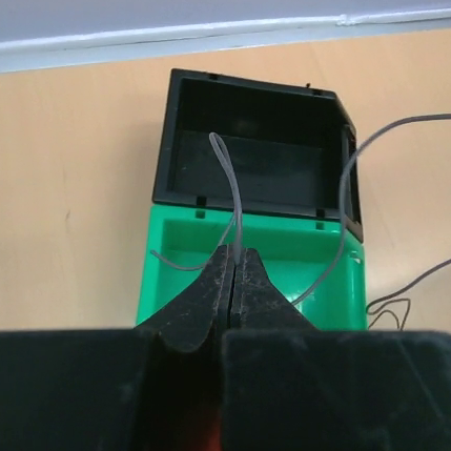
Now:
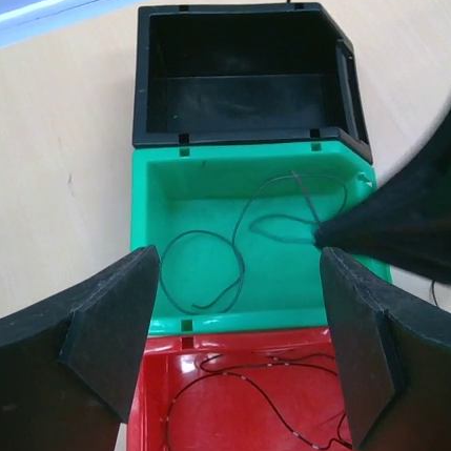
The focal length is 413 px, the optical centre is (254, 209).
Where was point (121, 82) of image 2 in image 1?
[137, 126]
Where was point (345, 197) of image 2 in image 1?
[335, 267]
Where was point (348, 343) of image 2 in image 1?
on the gripper
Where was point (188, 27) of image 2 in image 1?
[214, 93]
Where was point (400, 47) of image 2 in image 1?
[394, 136]
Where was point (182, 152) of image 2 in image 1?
[198, 214]
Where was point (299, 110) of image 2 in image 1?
[300, 180]
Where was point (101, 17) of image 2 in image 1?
[126, 61]
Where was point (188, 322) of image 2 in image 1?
hidden
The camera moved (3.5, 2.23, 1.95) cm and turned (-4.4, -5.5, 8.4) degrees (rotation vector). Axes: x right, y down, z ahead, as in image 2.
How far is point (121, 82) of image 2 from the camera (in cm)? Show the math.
In image 1: (137, 126)
Lens distortion: small
With the camera's turn undone = (137, 126) rotated by (4.4, 5.5, -8.4) degrees = (164, 110)
Shift in x = 164 − 121 = 43 px
Pixels from centre = 164 − 254 = -90 px
Depth = (focal length × move right − pixels from centre × move ahead) / shift = (413 × 3.5 − (-90) × 1.95) / 43 = (1445.5 − (-175.5)) / 43 = 1621 / 43 = 37.7 cm
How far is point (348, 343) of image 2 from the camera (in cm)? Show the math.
In image 1: it moves with the camera, so can't triangulate
Depth by eye ≈ 11.1 cm
